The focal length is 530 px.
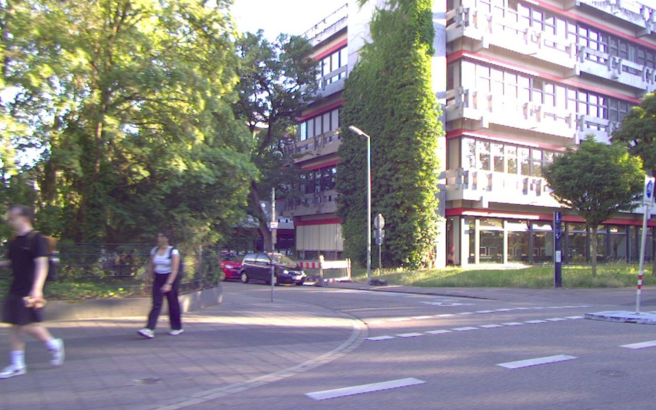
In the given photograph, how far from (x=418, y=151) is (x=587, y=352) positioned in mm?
19951

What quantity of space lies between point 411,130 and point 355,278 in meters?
7.87

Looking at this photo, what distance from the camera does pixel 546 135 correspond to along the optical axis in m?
34.0

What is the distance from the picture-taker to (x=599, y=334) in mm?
9493

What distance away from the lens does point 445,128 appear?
30.2m

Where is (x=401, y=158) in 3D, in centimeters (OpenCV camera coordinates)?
(371, -227, 2731)

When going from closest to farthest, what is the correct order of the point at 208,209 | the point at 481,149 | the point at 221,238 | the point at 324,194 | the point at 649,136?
1. the point at 208,209
2. the point at 221,238
3. the point at 649,136
4. the point at 481,149
5. the point at 324,194

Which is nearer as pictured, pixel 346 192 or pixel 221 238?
pixel 221 238

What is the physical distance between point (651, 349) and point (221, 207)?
8874 millimetres

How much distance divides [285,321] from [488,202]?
22034 mm

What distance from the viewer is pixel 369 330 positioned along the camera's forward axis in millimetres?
10274

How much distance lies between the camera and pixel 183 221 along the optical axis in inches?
441

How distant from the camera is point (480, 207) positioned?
3037cm

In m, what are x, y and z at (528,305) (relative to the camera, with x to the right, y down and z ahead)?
(5.35, 2.61, 14.26)

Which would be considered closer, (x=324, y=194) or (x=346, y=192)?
(x=346, y=192)

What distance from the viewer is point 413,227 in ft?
87.6

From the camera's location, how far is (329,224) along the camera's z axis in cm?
3995

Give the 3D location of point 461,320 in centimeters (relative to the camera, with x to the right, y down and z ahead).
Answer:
(285, 238, 1132)

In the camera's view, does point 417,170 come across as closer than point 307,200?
Yes

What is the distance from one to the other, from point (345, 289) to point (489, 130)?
14937 millimetres

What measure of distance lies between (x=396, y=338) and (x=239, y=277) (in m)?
16.6

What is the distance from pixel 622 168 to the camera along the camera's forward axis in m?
20.6

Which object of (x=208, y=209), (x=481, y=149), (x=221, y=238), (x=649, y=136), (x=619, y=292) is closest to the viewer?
(x=208, y=209)
